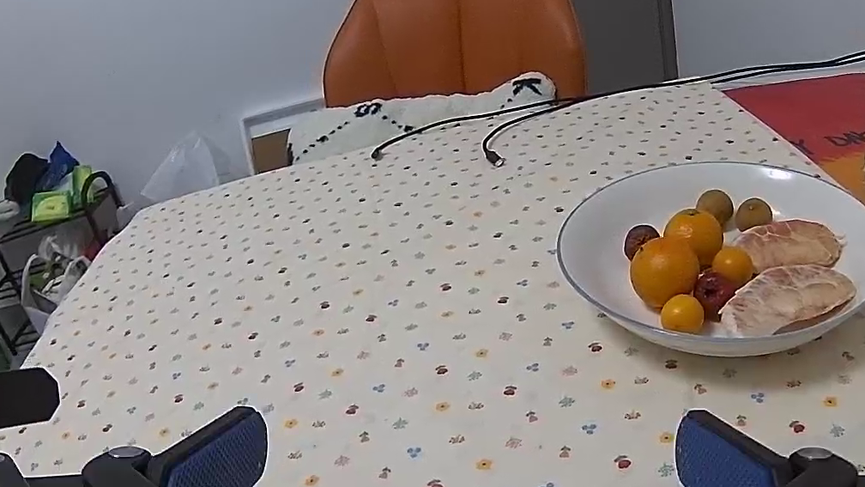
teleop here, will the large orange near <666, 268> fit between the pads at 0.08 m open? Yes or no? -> yes
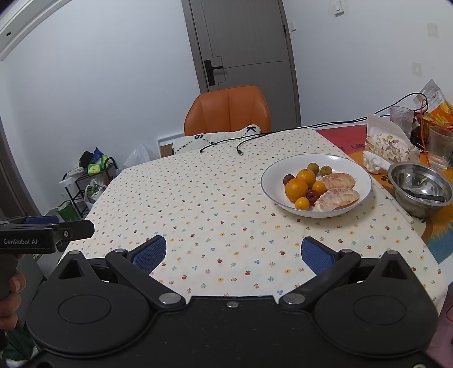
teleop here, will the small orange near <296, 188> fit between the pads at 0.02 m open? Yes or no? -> no
